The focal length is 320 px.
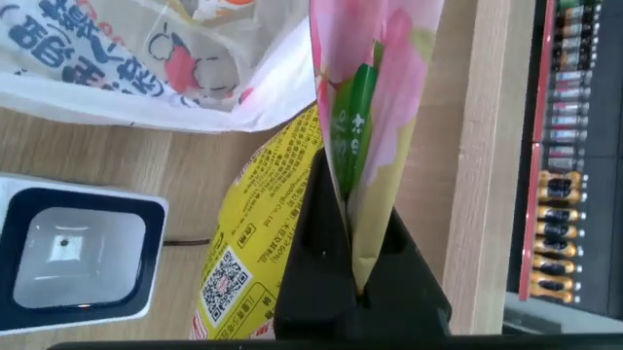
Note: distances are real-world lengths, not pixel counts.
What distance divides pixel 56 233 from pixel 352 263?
0.23 meters

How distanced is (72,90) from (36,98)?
2.1 centimetres

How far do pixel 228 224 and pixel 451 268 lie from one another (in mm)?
199

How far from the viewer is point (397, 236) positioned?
8.1cm

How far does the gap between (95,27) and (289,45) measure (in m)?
0.16

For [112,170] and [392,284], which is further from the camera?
[112,170]

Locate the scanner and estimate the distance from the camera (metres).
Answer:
(73, 248), 0.216 metres

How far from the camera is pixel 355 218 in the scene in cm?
6.9

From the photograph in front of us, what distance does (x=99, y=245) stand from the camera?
0.23 metres

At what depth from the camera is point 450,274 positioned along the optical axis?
0.822ft

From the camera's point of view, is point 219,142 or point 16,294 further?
point 219,142

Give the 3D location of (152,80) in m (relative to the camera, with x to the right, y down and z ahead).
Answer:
(-0.146, -0.089, 0.296)

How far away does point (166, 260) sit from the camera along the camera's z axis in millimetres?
330

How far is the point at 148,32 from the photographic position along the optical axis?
29.5 centimetres

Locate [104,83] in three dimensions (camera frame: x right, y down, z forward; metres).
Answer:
(-0.171, -0.077, 0.264)

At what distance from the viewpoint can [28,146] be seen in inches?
9.41

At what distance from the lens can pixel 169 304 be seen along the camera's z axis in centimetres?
33.8

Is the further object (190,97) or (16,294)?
(190,97)
